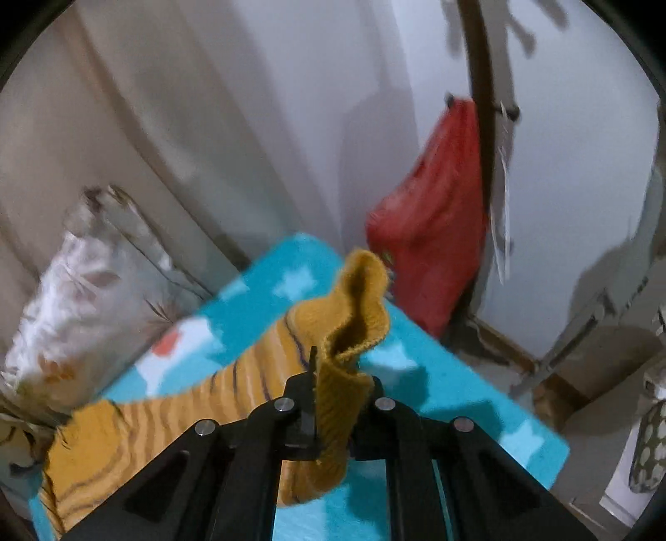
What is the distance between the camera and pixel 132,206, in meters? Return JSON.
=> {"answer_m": 0.242}
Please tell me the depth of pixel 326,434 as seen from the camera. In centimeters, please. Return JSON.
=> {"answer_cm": 7.2}
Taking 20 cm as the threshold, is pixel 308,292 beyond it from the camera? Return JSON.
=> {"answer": true}
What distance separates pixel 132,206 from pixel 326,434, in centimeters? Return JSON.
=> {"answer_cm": 33.5}
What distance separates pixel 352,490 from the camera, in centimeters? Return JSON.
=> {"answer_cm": 20.0}
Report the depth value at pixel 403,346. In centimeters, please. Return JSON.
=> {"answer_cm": 29.6}
